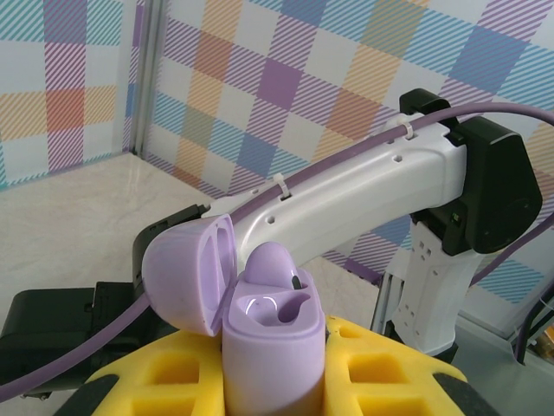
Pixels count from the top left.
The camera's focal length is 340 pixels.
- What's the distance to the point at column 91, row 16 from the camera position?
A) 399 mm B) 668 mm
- B
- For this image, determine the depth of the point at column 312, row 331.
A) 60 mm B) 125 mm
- A
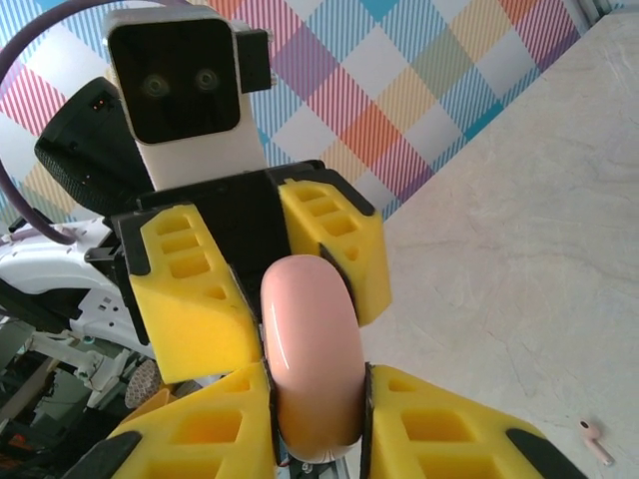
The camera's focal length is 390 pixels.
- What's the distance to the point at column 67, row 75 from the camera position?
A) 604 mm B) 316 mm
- A
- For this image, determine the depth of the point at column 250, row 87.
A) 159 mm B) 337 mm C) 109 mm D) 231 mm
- A
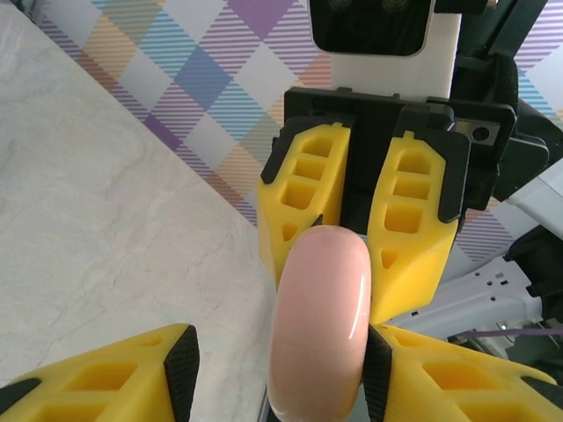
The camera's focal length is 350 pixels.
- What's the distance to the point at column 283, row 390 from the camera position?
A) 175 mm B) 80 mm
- B
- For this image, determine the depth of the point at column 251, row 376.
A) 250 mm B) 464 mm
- B
